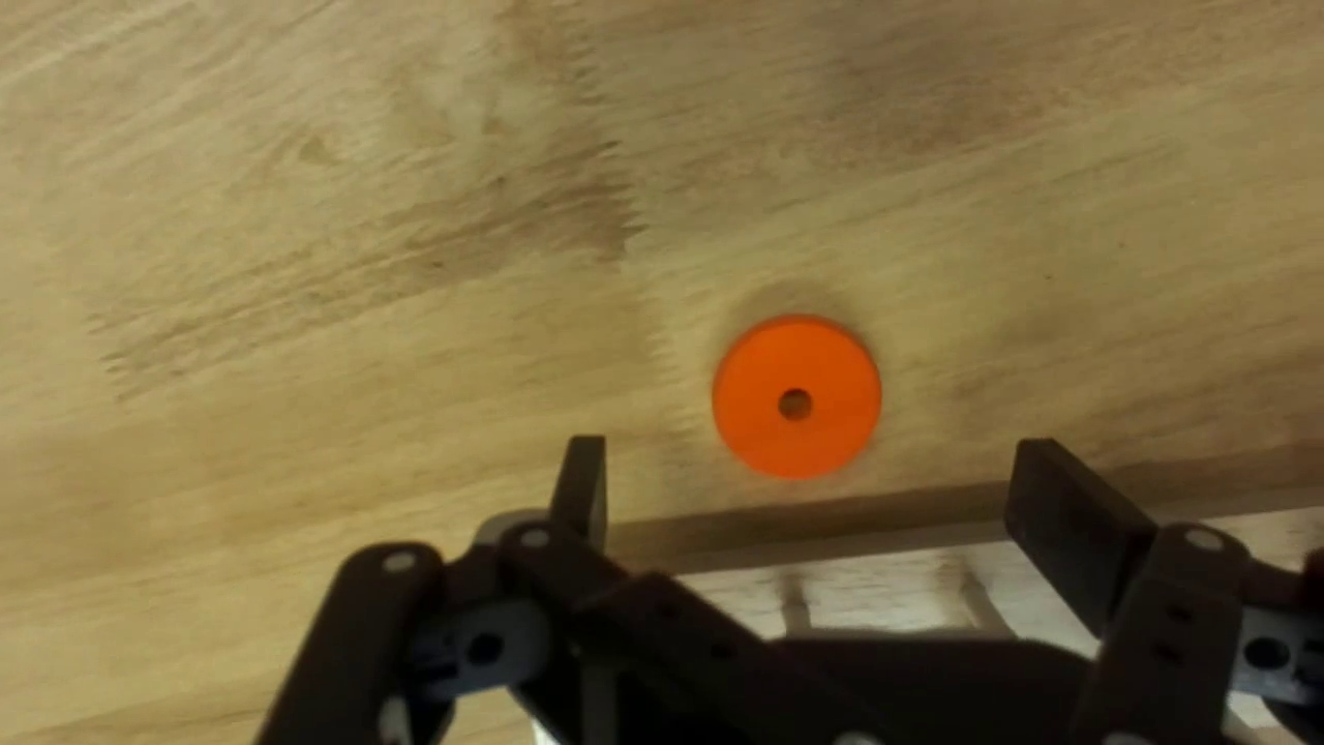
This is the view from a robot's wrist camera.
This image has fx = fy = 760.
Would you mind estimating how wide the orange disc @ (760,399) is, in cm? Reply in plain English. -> The width of the orange disc @ (760,399) is 3.8 centimeters.
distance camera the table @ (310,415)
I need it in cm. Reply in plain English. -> Seen from the camera, the table @ (310,415) lies at a depth of 18.5 centimeters.
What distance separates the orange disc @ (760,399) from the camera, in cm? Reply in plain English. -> The orange disc @ (760,399) appears at a camera distance of 17.1 centimeters.
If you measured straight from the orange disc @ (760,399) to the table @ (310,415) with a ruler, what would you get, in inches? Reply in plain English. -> The direct distance between the orange disc @ (760,399) and the table @ (310,415) works out to 4.3 inches.
